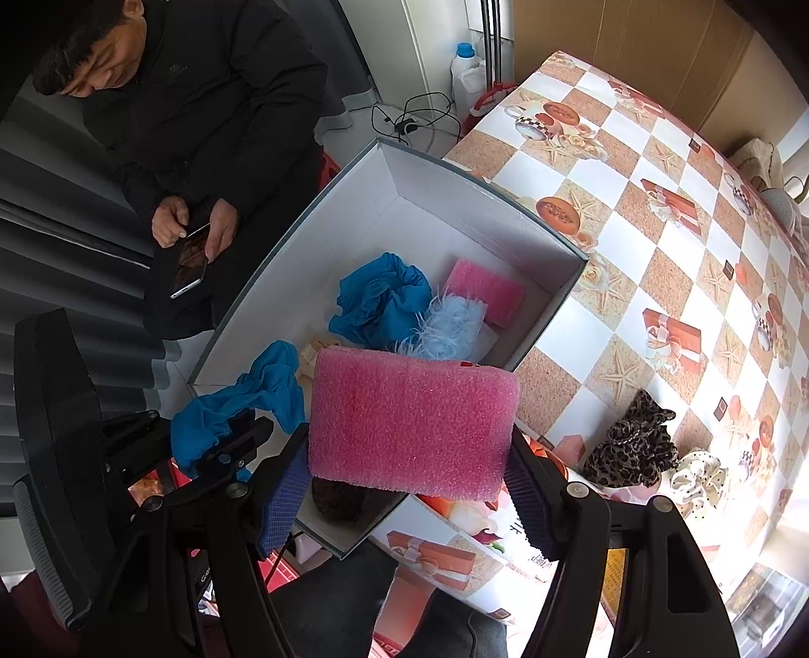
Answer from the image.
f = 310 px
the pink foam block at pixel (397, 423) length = 6.8 cm
